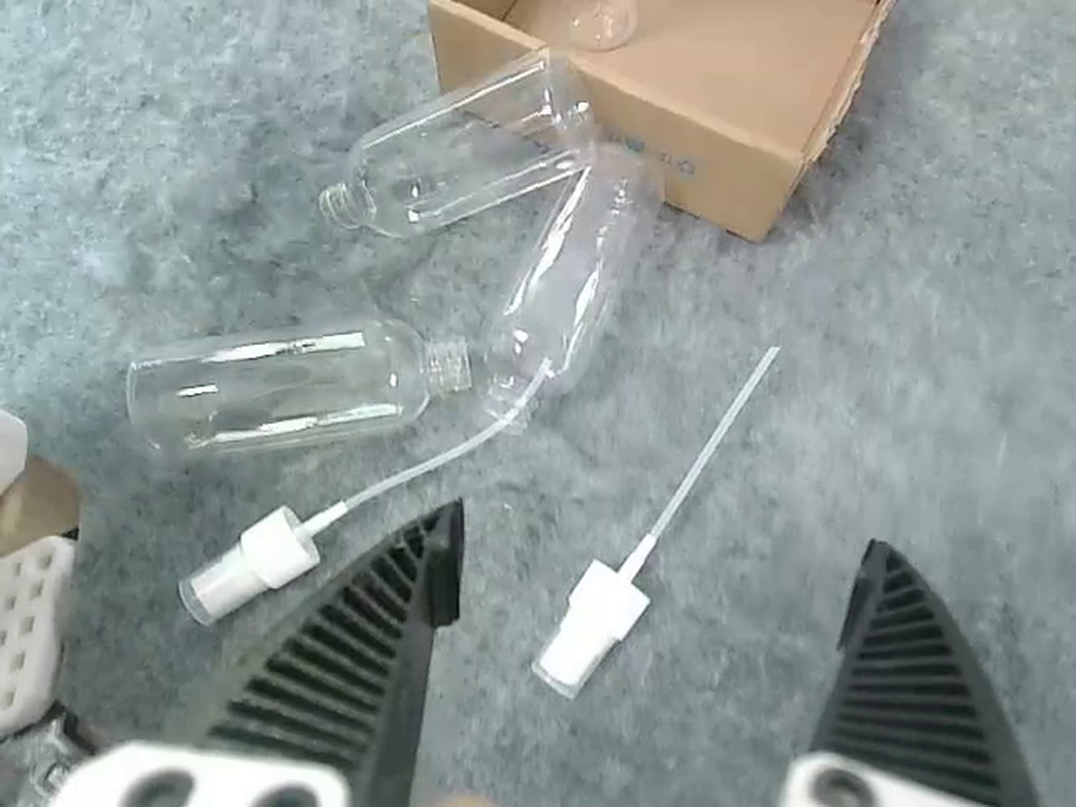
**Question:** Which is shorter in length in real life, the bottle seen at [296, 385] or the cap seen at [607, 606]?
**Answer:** The cap.

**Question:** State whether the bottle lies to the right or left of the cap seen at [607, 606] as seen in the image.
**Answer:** Left.

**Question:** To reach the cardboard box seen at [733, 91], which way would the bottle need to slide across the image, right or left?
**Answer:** Right.

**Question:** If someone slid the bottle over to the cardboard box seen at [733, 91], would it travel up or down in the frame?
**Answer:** Up.

